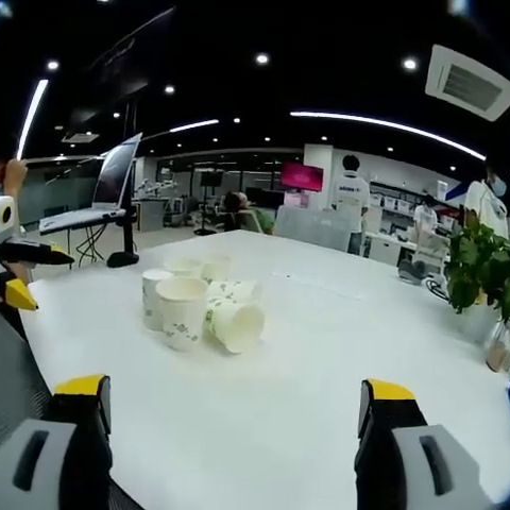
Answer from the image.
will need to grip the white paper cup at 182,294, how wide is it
I'd put it at 5.6 cm.
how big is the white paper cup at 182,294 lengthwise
It comes to about 10.4 cm.
